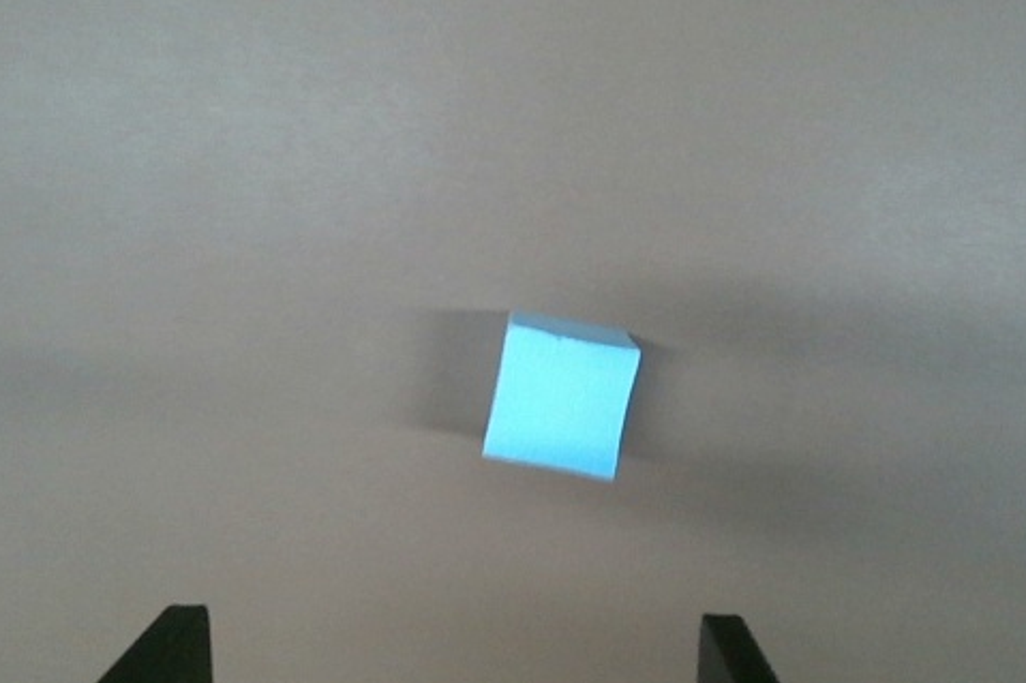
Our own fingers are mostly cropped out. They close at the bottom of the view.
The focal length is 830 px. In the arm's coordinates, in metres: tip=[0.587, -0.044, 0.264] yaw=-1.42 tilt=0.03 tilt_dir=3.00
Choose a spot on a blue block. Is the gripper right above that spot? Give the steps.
Blue block: at (566, 380)
Spot straight below the gripper: (489, 433)
Offset right in the picture ~ 0.034 m
Offset up in the picture ~ 0.023 m
Picture right, in the arm's axes = (cos(yaw), sin(yaw)) = (cos(-1.42), sin(-1.42)) = (0.150, -0.989)
Picture up, in the arm's axes = (-sin(yaw), cos(yaw)) = (0.989, 0.150)
Move = offset right * picture right + offset up * picture up = 0.034 * (0.150, -0.989) + 0.023 * (0.989, 0.150) = (0.028, -0.030) m
New position = tip + move = (0.587, -0.044) + (0.028, -0.030) = (0.615, -0.074) m
Distance to move = sqrt(0.028**2 + (-0.030)**2) = 0.041 m
Lined up (within 0.02 m)? 0.041 >= 0.02, so no
